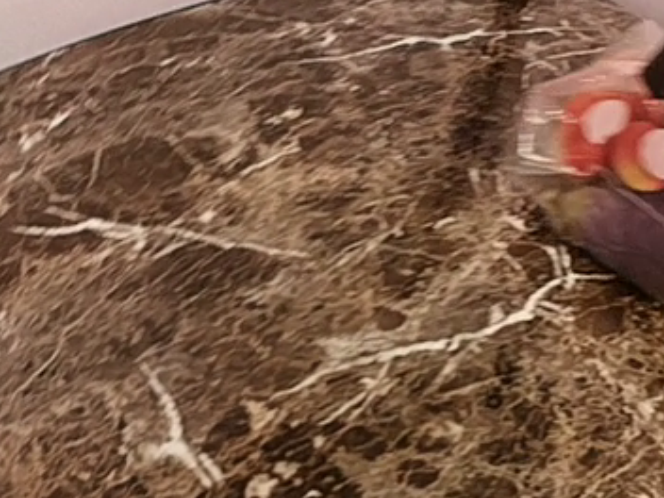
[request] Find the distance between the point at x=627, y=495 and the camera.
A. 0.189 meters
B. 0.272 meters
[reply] B
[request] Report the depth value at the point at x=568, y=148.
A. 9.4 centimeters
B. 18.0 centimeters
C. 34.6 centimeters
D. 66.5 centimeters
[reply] C
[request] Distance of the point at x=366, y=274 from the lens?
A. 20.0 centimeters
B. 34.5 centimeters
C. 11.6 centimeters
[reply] B
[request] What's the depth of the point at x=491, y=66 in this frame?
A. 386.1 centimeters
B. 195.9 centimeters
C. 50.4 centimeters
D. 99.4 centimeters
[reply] C
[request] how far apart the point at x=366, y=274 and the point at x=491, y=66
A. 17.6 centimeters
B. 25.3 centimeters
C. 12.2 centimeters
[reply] B
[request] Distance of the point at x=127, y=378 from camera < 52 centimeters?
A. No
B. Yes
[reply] B
